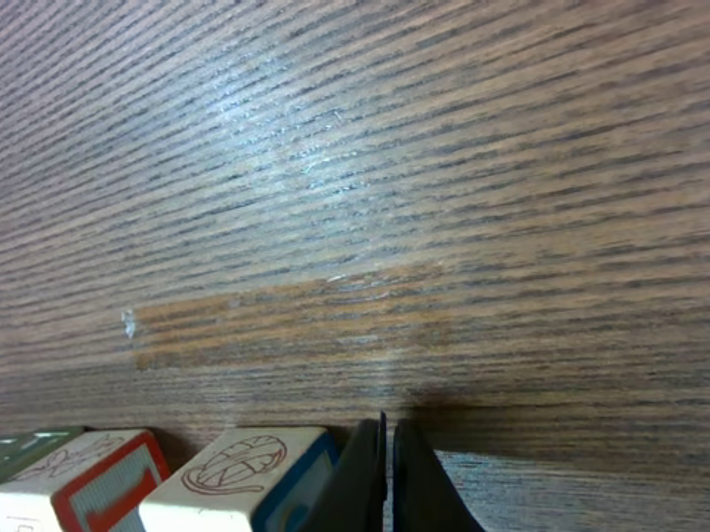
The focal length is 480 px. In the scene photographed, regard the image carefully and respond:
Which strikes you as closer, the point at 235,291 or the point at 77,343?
the point at 235,291

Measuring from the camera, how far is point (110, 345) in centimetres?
13.6

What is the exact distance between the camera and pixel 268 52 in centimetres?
9.0

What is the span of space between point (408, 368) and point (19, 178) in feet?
0.381

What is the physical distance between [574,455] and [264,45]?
0.095 metres

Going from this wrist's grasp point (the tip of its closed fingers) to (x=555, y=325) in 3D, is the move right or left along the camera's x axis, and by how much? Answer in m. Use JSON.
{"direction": "right", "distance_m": 0.028}

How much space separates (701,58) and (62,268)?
0.492ft

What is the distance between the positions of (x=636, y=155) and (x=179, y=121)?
0.288ft

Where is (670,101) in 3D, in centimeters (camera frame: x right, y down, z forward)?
(4.4, -2.3, 6.4)

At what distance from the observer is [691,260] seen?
6.8cm

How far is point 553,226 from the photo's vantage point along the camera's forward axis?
0.075 metres

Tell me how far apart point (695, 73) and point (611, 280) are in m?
0.031

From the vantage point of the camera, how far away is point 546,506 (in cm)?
9.0

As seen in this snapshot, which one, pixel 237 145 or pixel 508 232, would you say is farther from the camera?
pixel 237 145

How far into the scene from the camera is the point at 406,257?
0.291 ft

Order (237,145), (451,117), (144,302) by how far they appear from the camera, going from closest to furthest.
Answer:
(451,117) < (237,145) < (144,302)

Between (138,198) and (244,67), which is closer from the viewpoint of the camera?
(244,67)

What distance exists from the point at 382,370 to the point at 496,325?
26mm

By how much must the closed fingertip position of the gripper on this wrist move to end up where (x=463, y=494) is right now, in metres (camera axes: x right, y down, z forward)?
(0.016, 0.013, 0.003)

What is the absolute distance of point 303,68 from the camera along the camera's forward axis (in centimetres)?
8.8

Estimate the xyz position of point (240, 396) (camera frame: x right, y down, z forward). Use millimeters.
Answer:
(-28, 32, 119)

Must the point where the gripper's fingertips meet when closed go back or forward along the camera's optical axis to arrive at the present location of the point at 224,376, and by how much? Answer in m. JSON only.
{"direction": "forward", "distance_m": 0.025}

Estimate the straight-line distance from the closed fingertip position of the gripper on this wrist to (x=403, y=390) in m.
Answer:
0.010

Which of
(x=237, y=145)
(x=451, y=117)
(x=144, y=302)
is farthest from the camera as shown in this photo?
(x=144, y=302)

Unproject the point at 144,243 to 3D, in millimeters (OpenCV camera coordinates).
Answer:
(-51, -6, 119)

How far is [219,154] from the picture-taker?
0.333 ft

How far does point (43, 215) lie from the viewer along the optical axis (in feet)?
0.438
